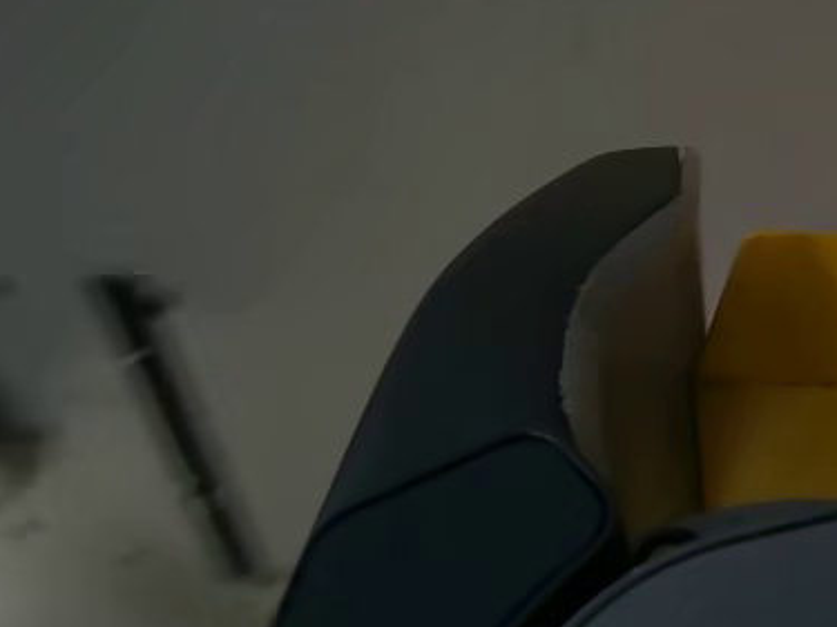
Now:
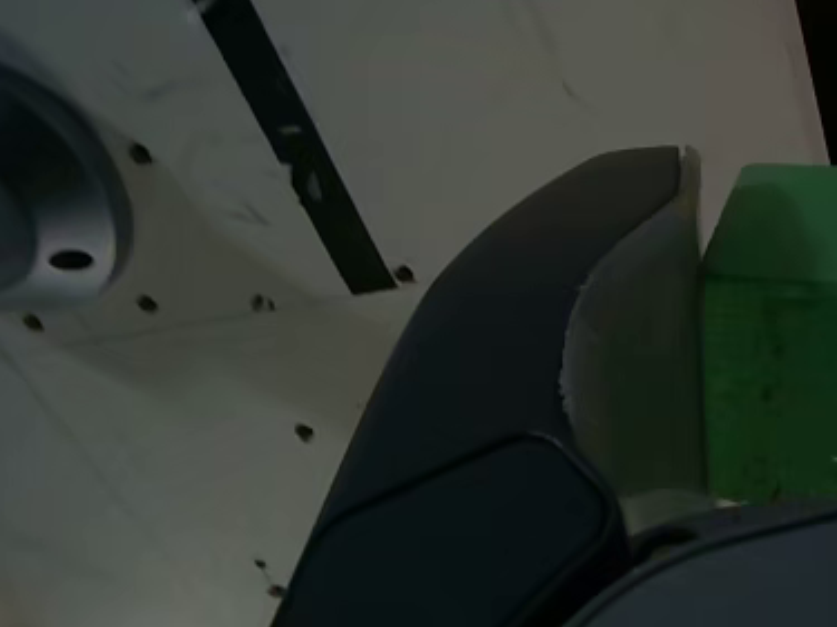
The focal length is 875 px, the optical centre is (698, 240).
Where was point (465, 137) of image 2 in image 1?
hidden
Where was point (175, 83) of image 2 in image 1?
[83, 401]
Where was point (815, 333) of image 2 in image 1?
moved
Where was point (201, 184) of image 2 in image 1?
[92, 471]
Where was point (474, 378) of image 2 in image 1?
on the gripper
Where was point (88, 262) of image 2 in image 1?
out of view
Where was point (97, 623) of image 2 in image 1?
out of view
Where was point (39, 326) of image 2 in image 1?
out of view
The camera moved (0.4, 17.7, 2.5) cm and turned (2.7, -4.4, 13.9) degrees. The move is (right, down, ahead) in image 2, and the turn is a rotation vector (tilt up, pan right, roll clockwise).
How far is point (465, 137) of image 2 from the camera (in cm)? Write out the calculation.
Same point in image 1: hidden, so can't triangulate
Depth: about 29.8 cm
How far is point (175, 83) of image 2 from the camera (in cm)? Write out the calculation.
Same point in image 1: (83, 401)
Lens distortion: too large to triangulate
Depth: about 30.1 cm
